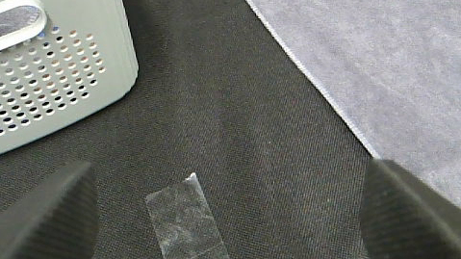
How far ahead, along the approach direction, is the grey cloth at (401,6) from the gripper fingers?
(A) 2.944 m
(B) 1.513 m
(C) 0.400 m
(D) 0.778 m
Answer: C
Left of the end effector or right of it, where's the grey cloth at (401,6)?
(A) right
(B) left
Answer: A
